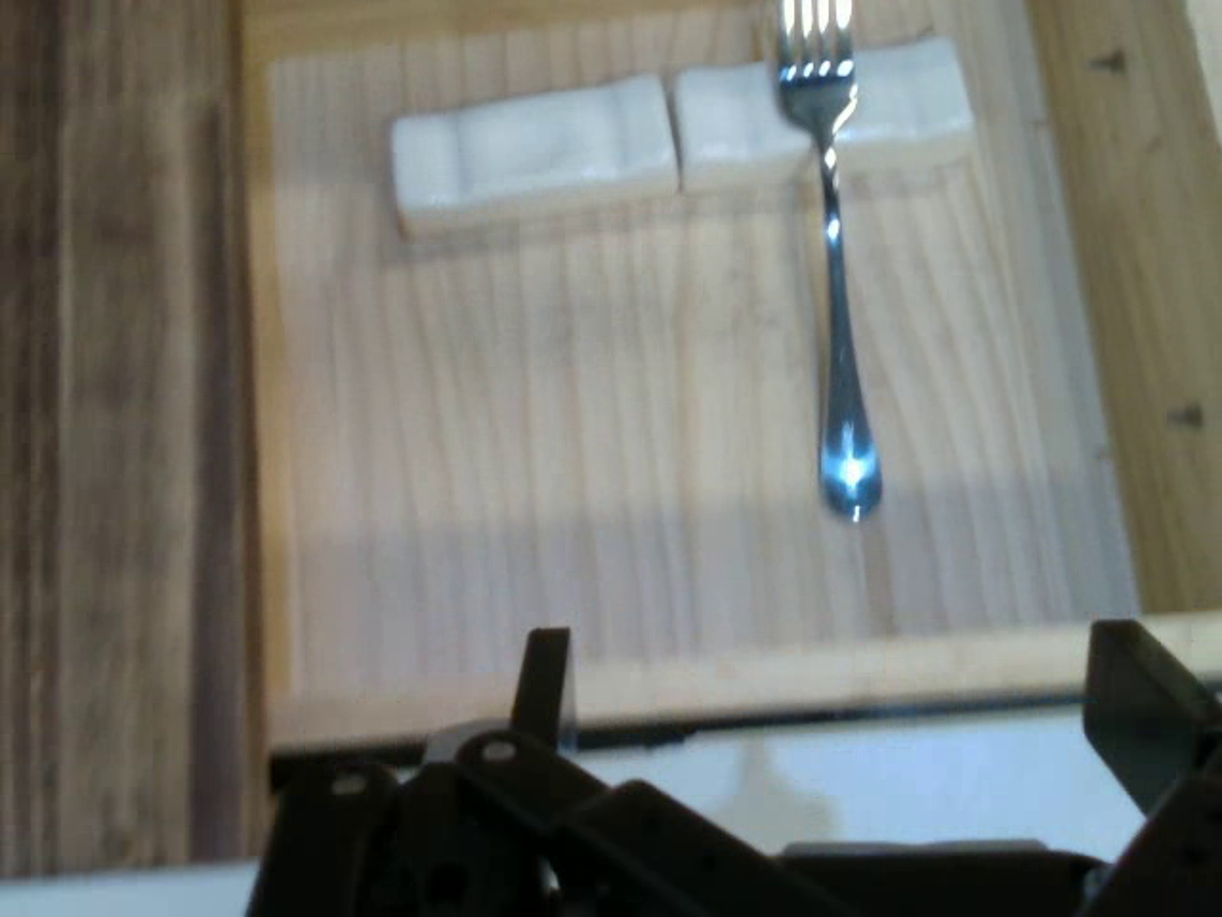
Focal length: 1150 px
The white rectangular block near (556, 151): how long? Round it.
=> 10 centimetres or so.
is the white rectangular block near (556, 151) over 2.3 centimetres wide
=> Yes.
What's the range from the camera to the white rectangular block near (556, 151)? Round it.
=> 43 centimetres, roughly.
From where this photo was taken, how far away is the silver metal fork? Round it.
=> Roughly 42 centimetres.
